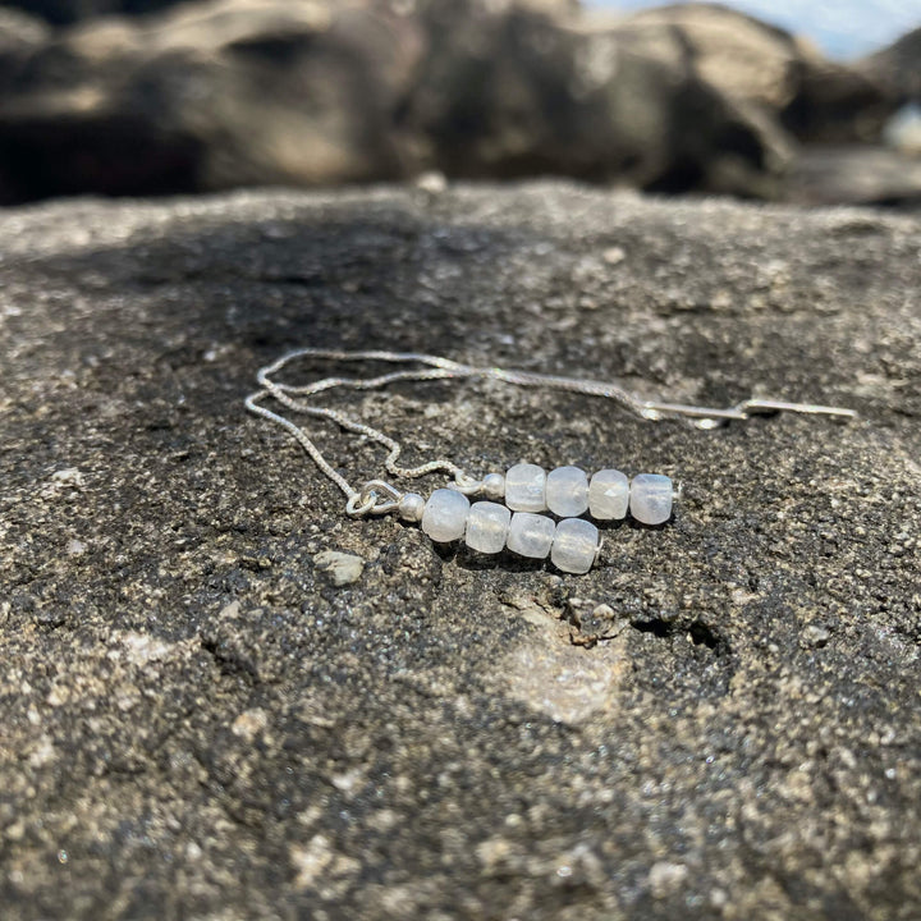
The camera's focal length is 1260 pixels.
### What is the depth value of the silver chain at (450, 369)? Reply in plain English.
Estimated at 13.2 centimetres.

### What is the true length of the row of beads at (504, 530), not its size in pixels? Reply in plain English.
I'd put the row of beads at (504, 530) at 1.9 centimetres.

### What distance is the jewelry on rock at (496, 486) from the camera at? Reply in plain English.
Estimated at 12.0 centimetres.

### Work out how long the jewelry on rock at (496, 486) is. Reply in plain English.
Probably 5.7 centimetres.

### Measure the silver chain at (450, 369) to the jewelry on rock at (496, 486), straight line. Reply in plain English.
That's roughly 1.7 centimetres.

